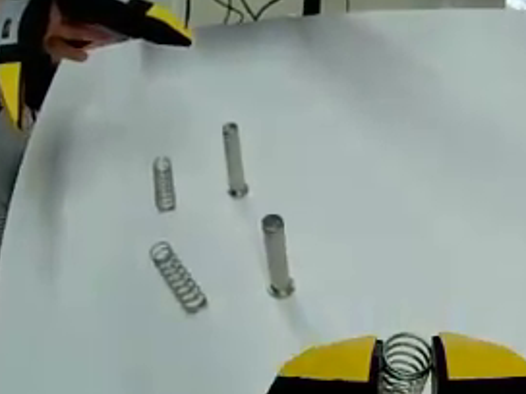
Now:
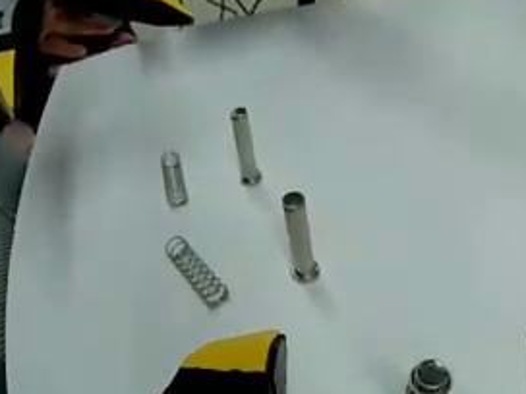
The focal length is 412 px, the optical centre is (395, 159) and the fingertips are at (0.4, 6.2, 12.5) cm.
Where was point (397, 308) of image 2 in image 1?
[365, 329]
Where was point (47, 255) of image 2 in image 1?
[37, 246]
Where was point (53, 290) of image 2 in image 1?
[41, 282]
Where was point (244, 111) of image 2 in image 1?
[236, 126]
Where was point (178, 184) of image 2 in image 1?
[168, 189]
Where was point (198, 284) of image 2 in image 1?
[179, 289]
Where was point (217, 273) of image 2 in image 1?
[198, 281]
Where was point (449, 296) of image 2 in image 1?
[417, 322]
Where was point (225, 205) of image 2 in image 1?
[211, 215]
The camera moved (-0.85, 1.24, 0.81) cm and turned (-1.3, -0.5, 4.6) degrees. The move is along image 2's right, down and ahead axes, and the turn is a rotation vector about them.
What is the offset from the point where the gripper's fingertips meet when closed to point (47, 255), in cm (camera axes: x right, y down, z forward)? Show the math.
In image 1: (37, 246)
Lens distortion: too large to triangulate
Depth: about 20.6 cm
Right of the camera: about -24.5 cm
Down from the camera: about 6.8 cm
Offset = (right, down, depth) - fingertips = (-24.5, 6.8, 20.6) - (0.4, 6.2, 12.5) = (-24.9, 0.6, 8.1) cm
Is that point where the fingertips would close? no
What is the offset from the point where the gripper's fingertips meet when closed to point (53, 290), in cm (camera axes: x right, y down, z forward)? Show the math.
In image 1: (41, 282)
Lens distortion: too large to triangulate
Depth: about 18.6 cm
Right of the camera: about -22.1 cm
Down from the camera: about 8.5 cm
Offset = (right, down, depth) - fingertips = (-22.1, 8.5, 18.6) - (0.4, 6.2, 12.5) = (-22.5, 2.3, 6.1) cm
Is that point where the fingertips would close? no
